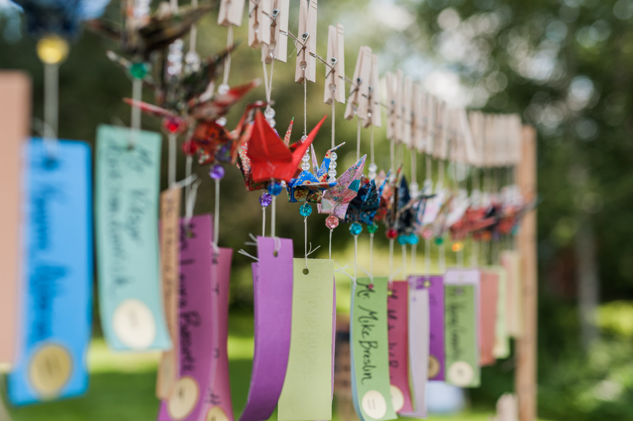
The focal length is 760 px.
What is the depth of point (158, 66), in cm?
56.3
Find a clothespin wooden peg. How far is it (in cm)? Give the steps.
Position in the image: (335, 66)
Edge pixels: (331, 103), (337, 23)
Size in the image = √((337 − 331)² + (103 − 23)²) = 80 px
True size ≈ 7.5 cm
Distance from the camera = focal length × true size / size in the image = 760 × 7.5 / 80 = 71.2 cm
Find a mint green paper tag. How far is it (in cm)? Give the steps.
Position in the image: (129, 237)
Edge pixels: (123, 127), (135, 349)
Size in the image = √((135 − 123)² + (349 − 127)²) = 222 px
True size ≈ 15.7 cm
Distance from the camera = focal length × true size / size in the image = 760 × 15.7 / 222 = 53.7 cm
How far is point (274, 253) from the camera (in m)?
0.626
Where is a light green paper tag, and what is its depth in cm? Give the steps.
Position in the image: (461, 336)
Edge pixels: (458, 284), (465, 387)
Size in the image = √((465 − 458)² + (387 − 284)²) = 103 px
True size ≈ 12.3 cm
Distance from the camera = focal length × true size / size in the image = 760 × 12.3 / 103 = 90.8 cm
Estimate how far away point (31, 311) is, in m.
0.501
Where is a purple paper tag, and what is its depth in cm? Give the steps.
Position in the image: (434, 322)
Edge pixels: (429, 277), (439, 379)
Size in the image = √((439 − 429)² + (379 − 277)²) = 102 px
True size ≈ 11.3 cm
Distance from the camera = focal length × true size / size in the image = 760 × 11.3 / 102 = 84.2 cm
